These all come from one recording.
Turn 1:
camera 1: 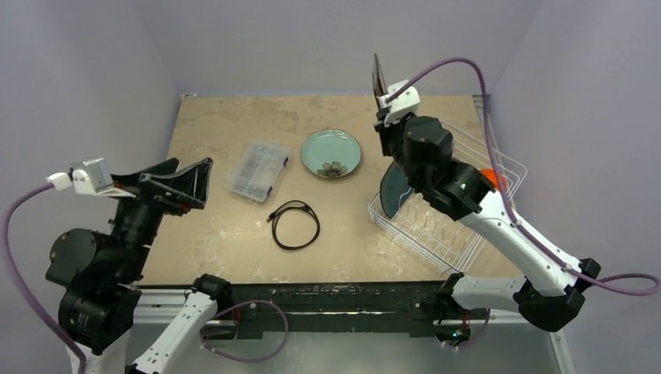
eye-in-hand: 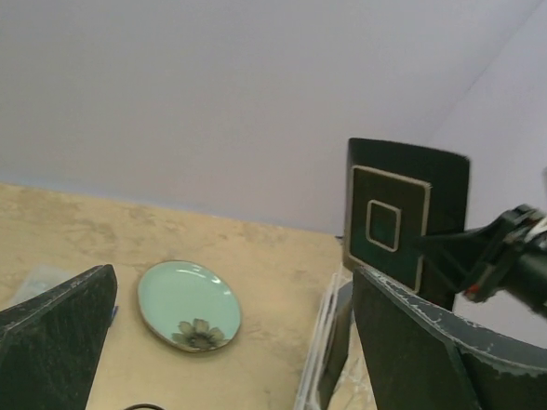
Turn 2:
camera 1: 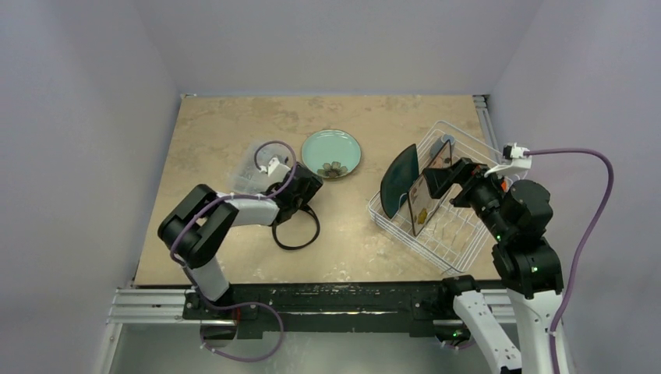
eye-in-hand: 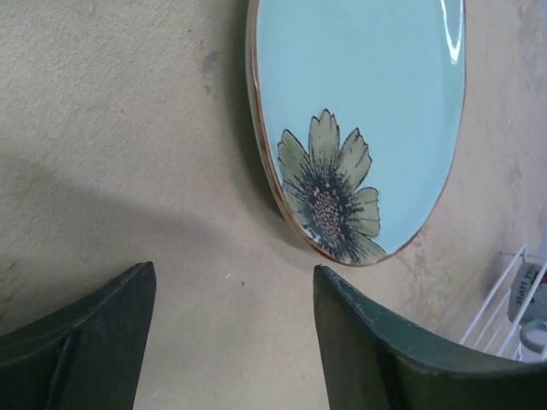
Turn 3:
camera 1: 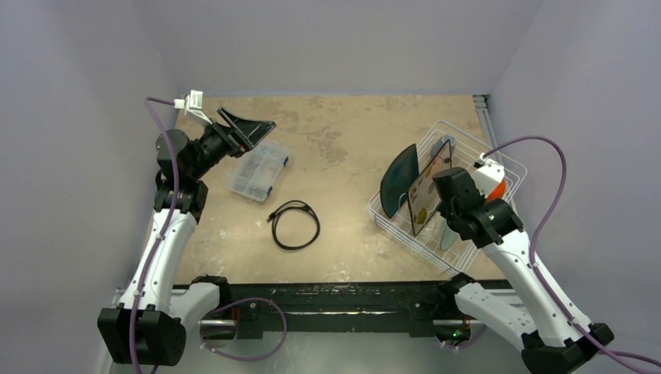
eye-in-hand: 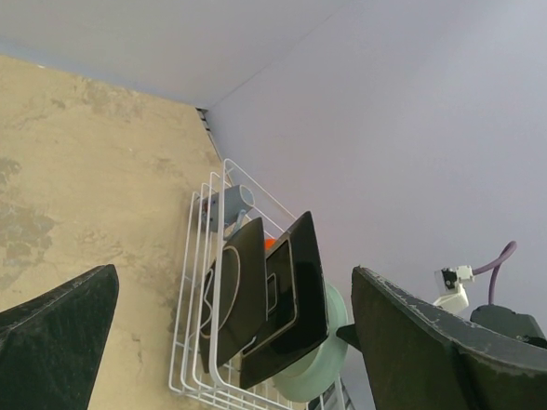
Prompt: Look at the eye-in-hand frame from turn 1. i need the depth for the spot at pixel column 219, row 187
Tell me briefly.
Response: Its depth is about 37.6 inches.

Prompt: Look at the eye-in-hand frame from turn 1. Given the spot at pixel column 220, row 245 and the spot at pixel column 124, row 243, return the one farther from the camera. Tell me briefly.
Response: It would be the spot at pixel column 220, row 245.

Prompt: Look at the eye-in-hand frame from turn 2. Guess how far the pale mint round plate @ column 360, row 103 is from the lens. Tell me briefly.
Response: About 8.8 inches.

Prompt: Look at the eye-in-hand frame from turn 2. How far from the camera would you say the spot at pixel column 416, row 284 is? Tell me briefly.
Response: It's roughly 12.9 inches from the lens.

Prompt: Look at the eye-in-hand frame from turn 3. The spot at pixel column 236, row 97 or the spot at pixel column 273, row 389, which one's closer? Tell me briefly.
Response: Pretty sure it's the spot at pixel column 273, row 389.

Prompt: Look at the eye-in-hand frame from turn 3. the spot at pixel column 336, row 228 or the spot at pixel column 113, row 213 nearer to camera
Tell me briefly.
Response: That's the spot at pixel column 113, row 213.

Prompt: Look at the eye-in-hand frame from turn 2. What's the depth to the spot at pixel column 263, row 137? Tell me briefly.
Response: About 6.0 inches.

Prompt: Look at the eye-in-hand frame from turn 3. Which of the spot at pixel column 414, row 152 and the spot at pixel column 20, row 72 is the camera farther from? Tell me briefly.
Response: The spot at pixel column 414, row 152 is further.

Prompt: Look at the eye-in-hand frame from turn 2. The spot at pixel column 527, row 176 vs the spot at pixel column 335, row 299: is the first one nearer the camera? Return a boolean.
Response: False

